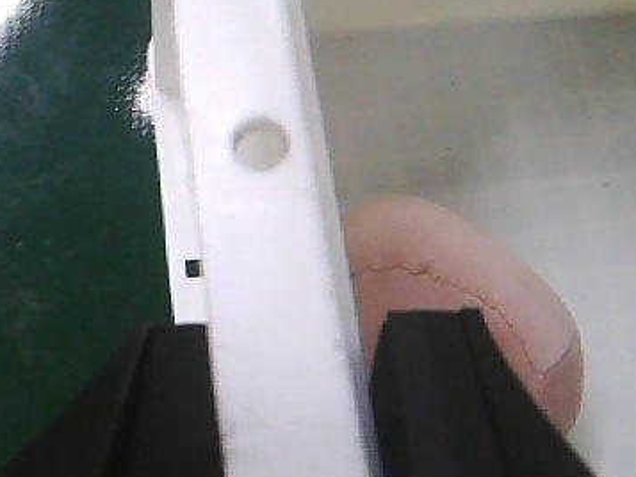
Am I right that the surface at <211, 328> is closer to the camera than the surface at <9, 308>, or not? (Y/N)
Y.

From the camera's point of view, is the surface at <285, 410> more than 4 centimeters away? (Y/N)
Y.

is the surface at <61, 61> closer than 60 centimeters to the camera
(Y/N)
Y.

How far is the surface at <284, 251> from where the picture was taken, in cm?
9.8 centimeters.

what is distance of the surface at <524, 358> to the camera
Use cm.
24.8 centimeters.

